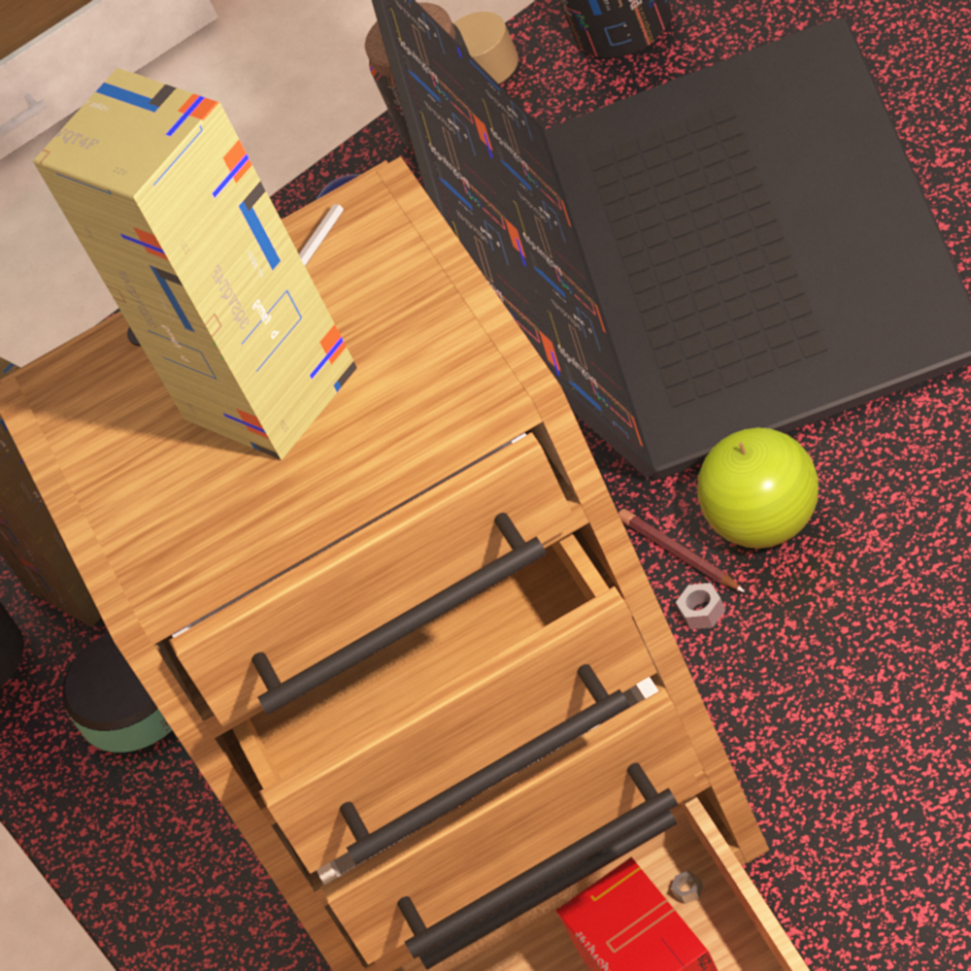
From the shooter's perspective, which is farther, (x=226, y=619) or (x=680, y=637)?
(x=680, y=637)

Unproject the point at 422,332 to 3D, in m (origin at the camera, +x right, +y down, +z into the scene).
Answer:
(-0.033, -0.080, 1.734)

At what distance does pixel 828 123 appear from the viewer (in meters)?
2.358

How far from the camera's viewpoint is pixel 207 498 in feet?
5.600

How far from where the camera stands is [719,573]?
84.20 inches

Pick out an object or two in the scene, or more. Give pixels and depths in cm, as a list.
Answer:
- box (197, 260): 160.8 cm

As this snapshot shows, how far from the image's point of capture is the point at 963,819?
1.975m

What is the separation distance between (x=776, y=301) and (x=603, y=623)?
0.595 metres

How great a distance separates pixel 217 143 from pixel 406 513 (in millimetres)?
219

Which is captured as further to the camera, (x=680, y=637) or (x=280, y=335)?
(x=680, y=637)

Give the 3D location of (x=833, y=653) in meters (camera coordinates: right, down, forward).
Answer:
(0.219, 0.106, 2.081)

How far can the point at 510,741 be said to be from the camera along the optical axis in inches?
68.89

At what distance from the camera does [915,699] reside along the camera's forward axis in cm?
204.0

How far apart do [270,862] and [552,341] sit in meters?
0.485

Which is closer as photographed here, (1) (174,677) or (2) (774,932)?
(1) (174,677)

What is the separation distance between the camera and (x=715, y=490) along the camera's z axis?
6.929 feet

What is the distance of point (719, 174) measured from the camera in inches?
92.85

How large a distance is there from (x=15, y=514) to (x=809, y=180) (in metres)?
0.604
